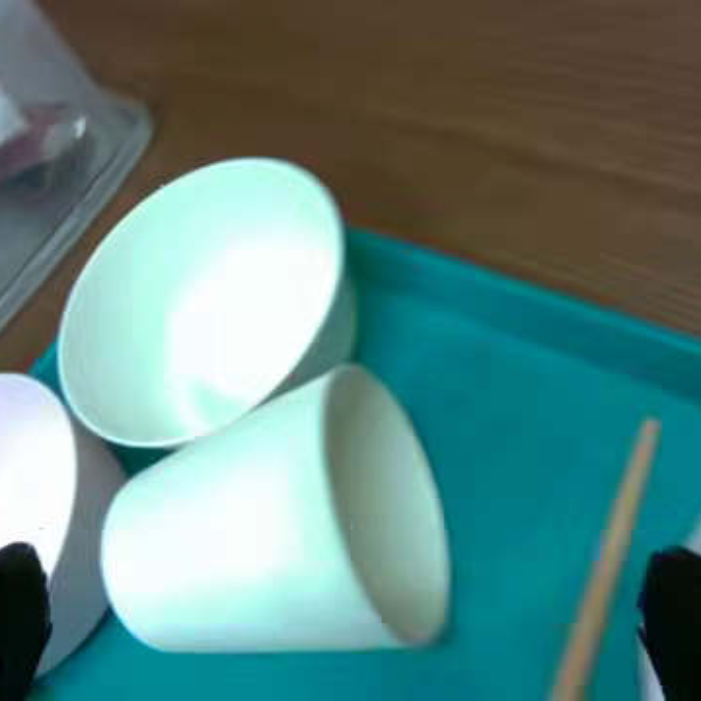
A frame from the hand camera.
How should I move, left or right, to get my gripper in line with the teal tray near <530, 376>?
Right.
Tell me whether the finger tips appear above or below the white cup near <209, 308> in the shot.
Below.
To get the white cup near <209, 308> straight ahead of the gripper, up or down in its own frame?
Down.
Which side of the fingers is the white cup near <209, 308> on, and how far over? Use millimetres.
Left by 59 millimetres.
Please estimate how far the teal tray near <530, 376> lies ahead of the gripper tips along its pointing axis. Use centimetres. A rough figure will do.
~12 centimetres.
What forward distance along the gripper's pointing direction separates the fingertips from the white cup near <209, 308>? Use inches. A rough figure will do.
~7 inches.
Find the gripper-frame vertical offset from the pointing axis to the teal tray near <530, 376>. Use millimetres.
Down by 28 millimetres.
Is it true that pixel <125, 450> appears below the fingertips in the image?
No.
